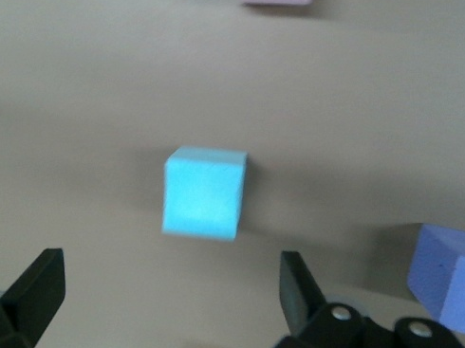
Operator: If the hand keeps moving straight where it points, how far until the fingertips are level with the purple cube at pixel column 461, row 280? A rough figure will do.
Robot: 0.09 m.
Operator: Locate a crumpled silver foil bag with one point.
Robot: I can't spot any crumpled silver foil bag.
